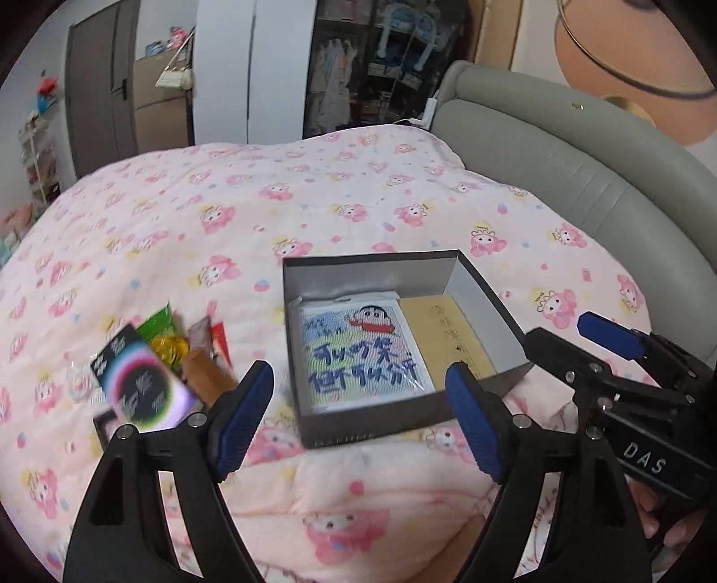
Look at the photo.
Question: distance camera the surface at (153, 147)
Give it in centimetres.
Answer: 138.4 cm

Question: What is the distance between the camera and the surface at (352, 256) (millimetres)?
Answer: 410 mm

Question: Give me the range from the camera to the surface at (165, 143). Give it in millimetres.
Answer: 1406 mm

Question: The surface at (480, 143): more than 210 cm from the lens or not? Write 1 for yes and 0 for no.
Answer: 0

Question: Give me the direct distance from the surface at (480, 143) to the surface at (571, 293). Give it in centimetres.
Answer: 82.0 cm

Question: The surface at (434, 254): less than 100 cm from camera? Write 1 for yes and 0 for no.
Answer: 1

